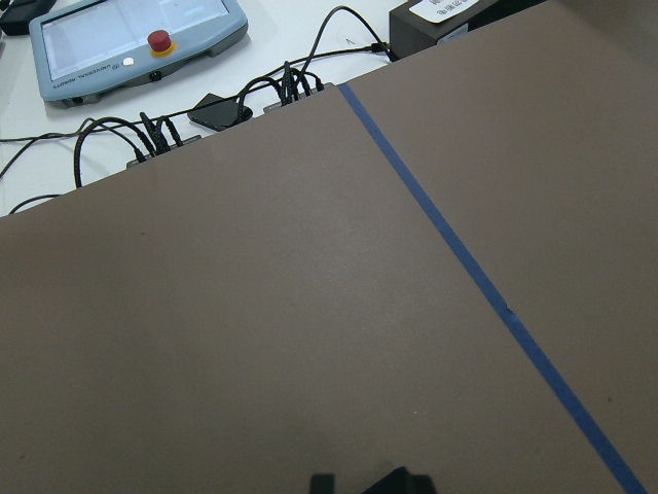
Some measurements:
Please compute the straight-line distance between the spot at pixel (642, 216) and the spot at pixel (563, 187).
A) 1.3 inches
B) 0.8 inches
C) 0.5 inches
D) 2.2 inches
D

the camera and the spot at pixel (181, 186) less than 7 inches apart?
A) No
B) Yes
A

Depth estimate for the spot at pixel (487, 463), please.
A) 3.5 inches
B) 6.1 inches
C) 10.8 inches
D) 2.0 inches
C

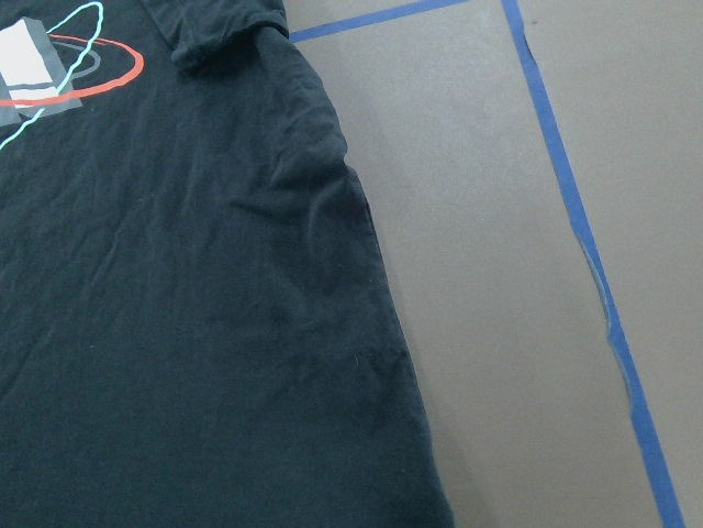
Please compute the straight-line distance between the spot at pixel (676, 391) and the spot at pixel (182, 438).
A) 43.6 inches
B) 5.1 inches
C) 10.4 inches
D) 21.3 inches
C

the camera and the spot at pixel (482, 99) less than 6.2 inches apart?
A) No
B) Yes
A

Depth estimate for the spot at pixel (676, 391), please.
A) 15.7 inches
B) 6.5 inches
C) 10.1 inches
D) 4.2 inches
C

